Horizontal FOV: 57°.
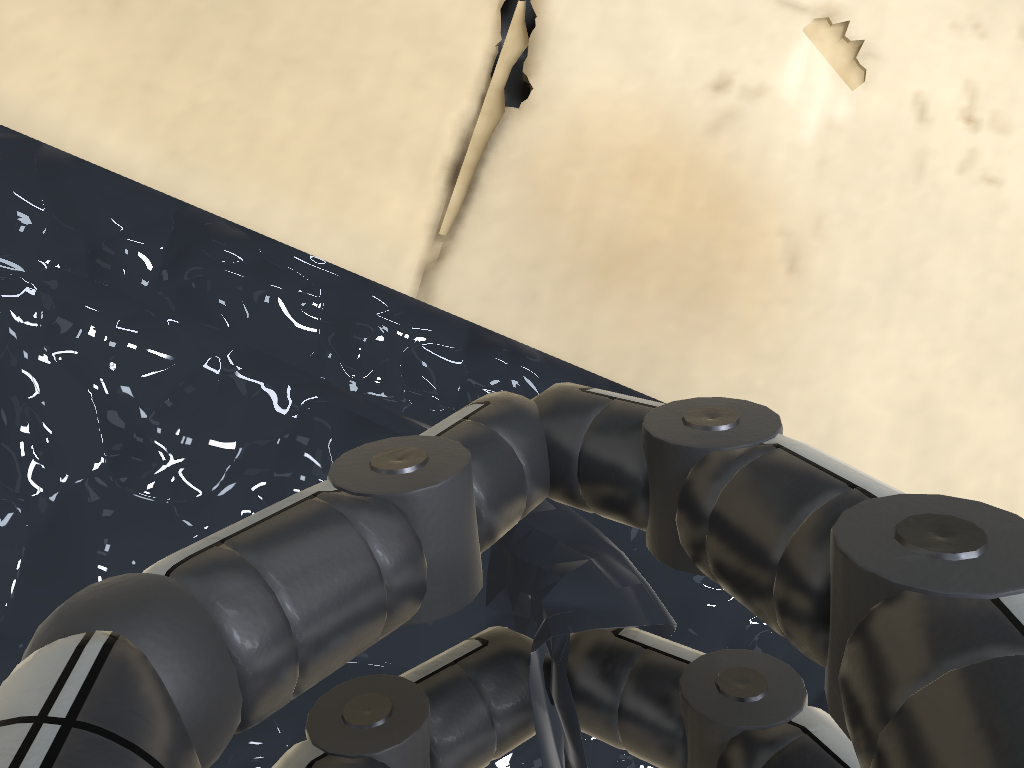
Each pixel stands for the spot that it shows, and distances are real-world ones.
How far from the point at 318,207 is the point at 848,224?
11.9 centimetres

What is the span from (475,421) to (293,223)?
0.095m

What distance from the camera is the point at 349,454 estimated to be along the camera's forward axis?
10.8 cm

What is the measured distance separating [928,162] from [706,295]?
0.067 m

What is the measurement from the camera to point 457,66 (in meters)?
0.207

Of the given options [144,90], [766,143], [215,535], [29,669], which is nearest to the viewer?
[29,669]

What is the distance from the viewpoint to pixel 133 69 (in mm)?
195

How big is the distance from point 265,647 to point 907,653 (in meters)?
0.053

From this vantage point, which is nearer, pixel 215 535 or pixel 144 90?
pixel 215 535

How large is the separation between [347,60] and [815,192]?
10.9 cm

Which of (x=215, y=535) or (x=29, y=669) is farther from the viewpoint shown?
(x=215, y=535)

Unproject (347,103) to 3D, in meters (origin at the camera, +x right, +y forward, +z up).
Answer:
(-0.035, 0.201, 0.060)

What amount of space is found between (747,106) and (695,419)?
5.22 inches

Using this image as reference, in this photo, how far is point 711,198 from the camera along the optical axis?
0.210 metres

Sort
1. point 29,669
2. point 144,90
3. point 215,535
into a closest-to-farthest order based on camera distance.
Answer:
1. point 29,669
2. point 215,535
3. point 144,90

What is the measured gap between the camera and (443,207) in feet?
0.662

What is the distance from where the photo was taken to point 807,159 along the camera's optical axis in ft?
0.710

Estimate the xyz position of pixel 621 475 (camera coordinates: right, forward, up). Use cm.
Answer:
(1.3, 11.1, -1.1)

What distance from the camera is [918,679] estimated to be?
2.57 inches

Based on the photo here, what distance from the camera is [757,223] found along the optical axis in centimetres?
21.1

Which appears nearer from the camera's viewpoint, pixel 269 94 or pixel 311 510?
pixel 311 510

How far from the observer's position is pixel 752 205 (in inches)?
8.32

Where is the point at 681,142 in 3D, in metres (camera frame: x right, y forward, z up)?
(0.038, 0.212, 0.055)
